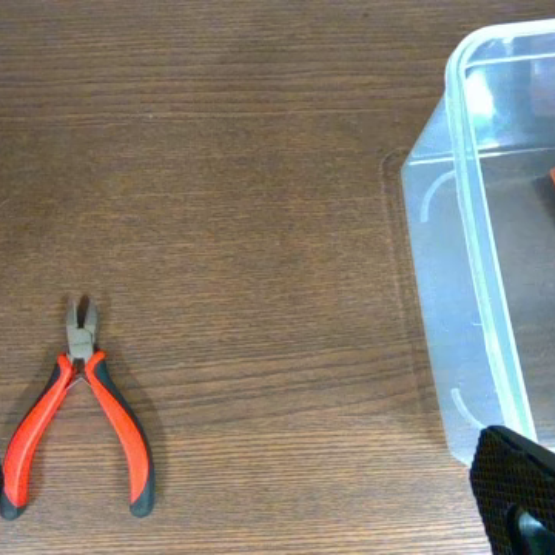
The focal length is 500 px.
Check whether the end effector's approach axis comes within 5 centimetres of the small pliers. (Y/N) N
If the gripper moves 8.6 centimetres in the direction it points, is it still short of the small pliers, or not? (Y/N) Y
